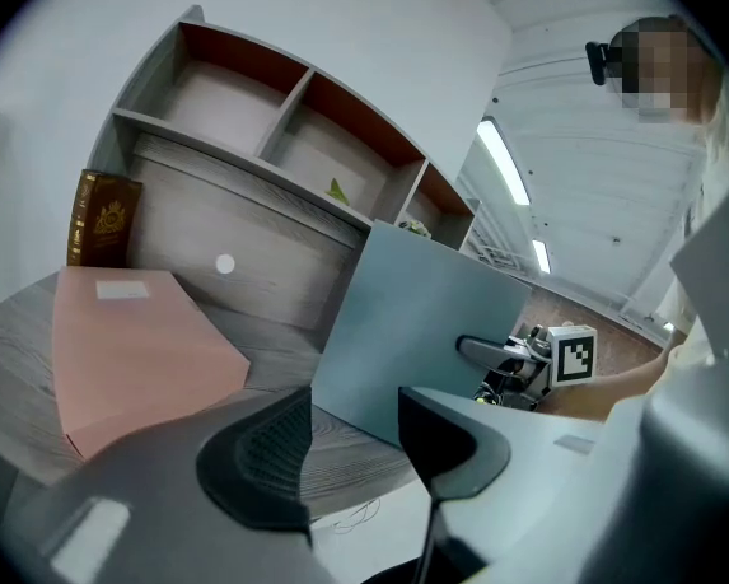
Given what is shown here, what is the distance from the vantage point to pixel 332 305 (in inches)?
20.80

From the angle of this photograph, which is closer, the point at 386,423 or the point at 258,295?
the point at 386,423

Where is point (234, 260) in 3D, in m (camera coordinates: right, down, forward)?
(-0.314, -0.080, 0.406)

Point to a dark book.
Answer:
(102, 219)

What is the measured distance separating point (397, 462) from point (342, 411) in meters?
0.13

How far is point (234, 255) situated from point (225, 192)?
0.483 ft

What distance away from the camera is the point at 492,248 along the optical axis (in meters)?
4.12

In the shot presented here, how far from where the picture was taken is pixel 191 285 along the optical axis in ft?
1.21

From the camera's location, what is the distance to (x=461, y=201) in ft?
1.65

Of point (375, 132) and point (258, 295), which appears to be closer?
point (375, 132)

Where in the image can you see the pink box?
[132, 354]

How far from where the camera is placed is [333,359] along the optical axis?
29.3 centimetres

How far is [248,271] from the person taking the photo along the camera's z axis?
0.43 m

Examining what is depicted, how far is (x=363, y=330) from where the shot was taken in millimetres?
269

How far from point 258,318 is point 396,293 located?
0.40 meters

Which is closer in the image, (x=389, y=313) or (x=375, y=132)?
(x=389, y=313)

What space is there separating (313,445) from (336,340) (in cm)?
16.2

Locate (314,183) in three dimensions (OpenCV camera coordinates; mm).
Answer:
(-119, -268, 430)

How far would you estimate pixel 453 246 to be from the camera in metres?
0.57
